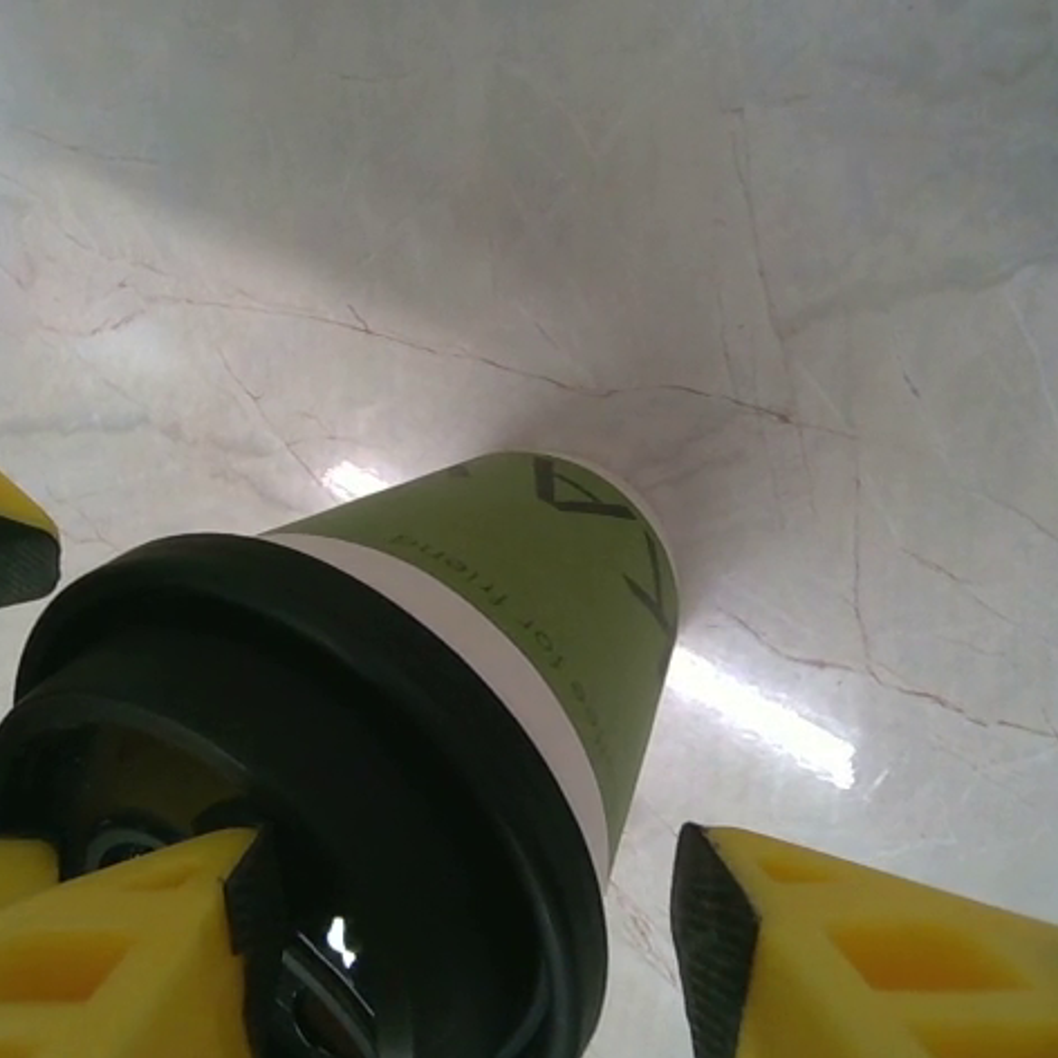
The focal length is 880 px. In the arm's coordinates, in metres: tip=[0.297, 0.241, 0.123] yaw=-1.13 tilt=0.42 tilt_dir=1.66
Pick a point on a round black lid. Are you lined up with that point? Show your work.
Round black lid: pixel (319, 738)
Where the gripper would land: (478, 873)
Gap right in the image ≈ -0.015 m
Gap up in the image ≈ 0.016 m
Image right, in the arm's axes = (cos(yaw), sin(yaw)) = (cos(-1.13), sin(-1.13)) = (0.427, -0.904)
Image up, in the arm's axes = (-sin(yaw), cos(yaw)) = (0.904, 0.427)
Move = gap right * image right + gap up * image up = -0.015 * (0.427, -0.904) + 0.016 * (0.904, 0.427) = (0.008, 0.020) m
Target = tip + move = (0.297, 0.241) + (0.008, 0.020) = (0.305, 0.261) m
Length of the move = sqrt(0.008^2 + 0.020^2) = 0.022 m
Lined up (within 0.02 m)? 0.022 >= 0.02, so no
